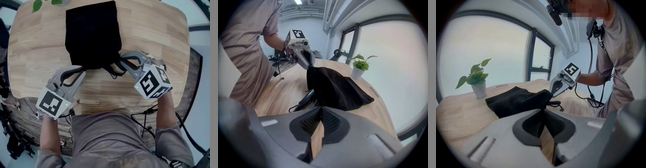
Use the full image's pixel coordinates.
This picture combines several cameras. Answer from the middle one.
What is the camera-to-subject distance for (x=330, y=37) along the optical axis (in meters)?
1.92

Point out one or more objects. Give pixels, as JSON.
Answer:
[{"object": "black hair dryer", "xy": [306, 97]}, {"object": "bag", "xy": [332, 87]}]

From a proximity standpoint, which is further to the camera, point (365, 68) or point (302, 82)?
point (365, 68)

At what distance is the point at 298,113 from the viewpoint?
0.225 feet

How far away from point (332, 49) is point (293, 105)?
228.5cm

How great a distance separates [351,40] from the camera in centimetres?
102.4

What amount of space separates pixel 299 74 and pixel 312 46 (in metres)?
2.84

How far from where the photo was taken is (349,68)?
2.004 feet

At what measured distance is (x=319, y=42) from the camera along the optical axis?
7.257 feet

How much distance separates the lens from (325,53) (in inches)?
100.78

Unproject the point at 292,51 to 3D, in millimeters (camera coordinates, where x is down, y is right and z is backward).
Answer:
(-123, -113, -155)

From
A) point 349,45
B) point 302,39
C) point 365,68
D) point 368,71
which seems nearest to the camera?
point 302,39

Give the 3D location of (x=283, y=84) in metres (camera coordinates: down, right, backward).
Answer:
(0.005, -0.211, -0.228)

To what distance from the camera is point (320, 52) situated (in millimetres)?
2547

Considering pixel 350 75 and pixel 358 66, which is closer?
pixel 358 66

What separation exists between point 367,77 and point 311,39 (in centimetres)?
295.7

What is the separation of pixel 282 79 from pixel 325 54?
2883 millimetres

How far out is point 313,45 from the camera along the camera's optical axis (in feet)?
7.60
